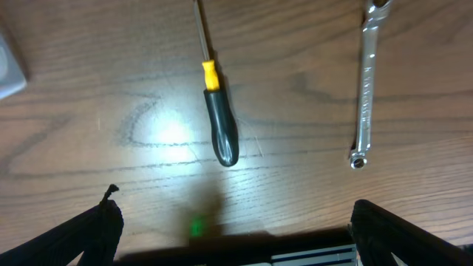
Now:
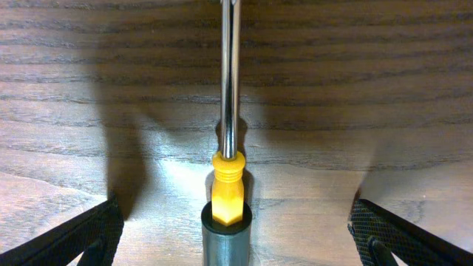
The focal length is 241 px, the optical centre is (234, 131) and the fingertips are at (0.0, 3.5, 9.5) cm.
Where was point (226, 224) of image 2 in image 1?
[212, 89]
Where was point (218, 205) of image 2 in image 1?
[207, 82]
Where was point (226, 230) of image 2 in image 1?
[213, 91]
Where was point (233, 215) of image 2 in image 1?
[214, 85]
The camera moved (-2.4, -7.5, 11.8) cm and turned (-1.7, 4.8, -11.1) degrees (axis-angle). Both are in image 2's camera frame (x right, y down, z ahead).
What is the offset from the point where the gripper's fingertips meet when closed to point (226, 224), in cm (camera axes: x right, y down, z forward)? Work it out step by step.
Same point in image 1: (212, 89)
Lens distortion: small
With the camera's turn undone = (212, 89) rotated by (1.7, -4.8, 11.1) degrees = (201, 76)
Disparity in y = 76 − 224 = -148 px
Pixels from centre = 76 − 131 = -55 px
Depth = (focal length × move down − pixels from centre × move ahead) / disparity = (241 × (-7.5) − (-55) × 11.8) / (-148) = (-1807.5 − (-649)) / (-148) = -1158.5 / (-148) = 7.8 cm
Right of the camera = (x − centre x) × depth / focal length = (226 − 234) × 7.8 / 241 = -0.3 cm
Down from the camera = (y − centre y) × depth / focal length = (224 − 131) × 7.8 / 241 = 3.0 cm
Offset = (right, down, depth) − fingertips = (-0.3, 3.0, 7.8) − (0.0, 3.5, 9.5) = (-0.3, -0.5, -1.7) cm
Is that point where the fingertips would close? maybe
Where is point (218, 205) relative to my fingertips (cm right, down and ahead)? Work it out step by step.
Same point in image 1: (207, 82)
Lens distortion: small
With the camera's turn undone = (207, 82) rotated by (1.7, -4.8, 11.1) degrees = (197, 68)
Disparity in y = 68 − 205 = -137 px
Pixels from centre = 68 − 131 = -63 px
Depth = (focal length × move down − pixels from centre × move ahead) / disparity = (241 × (-7.5) − (-63) × 11.8) / (-137) = (-1807.5 − (-743.4)) / (-137) = -1064.1 / (-137) = 7.8 cm
Right of the camera = (x − centre x) × depth / focal length = (218 − 234) × 7.8 / 241 = -0.5 cm
Down from the camera = (y − centre y) × depth / focal length = (205 − 131) × 7.8 / 241 = 2.4 cm
Offset = (right, down, depth) − fingertips = (-0.5, 2.4, 7.8) − (0.0, 3.5, 9.5) = (-0.5, -1.1, -1.7) cm
Is that point where the fingertips would close? maybe
